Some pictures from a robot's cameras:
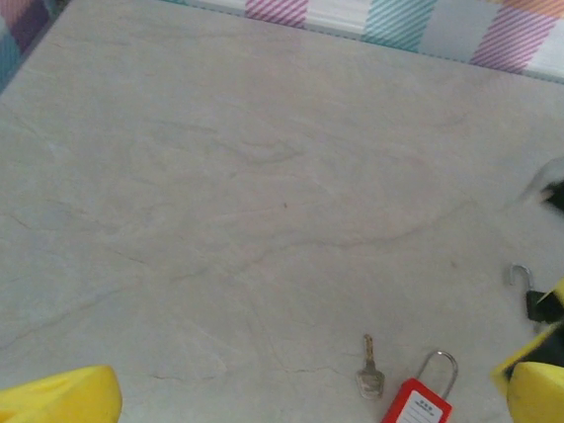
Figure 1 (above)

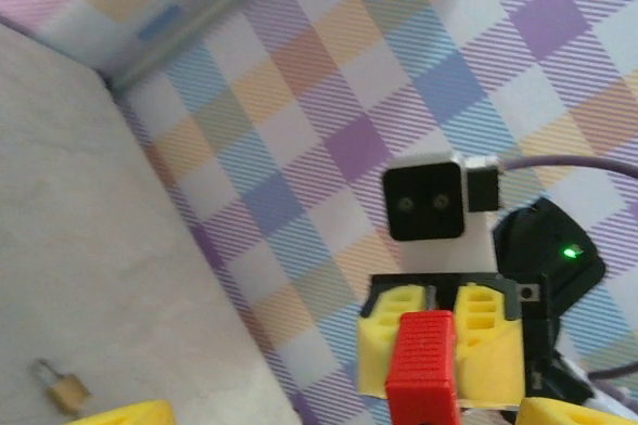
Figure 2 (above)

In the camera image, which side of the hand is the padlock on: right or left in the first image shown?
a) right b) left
a)
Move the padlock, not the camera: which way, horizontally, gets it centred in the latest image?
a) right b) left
a)
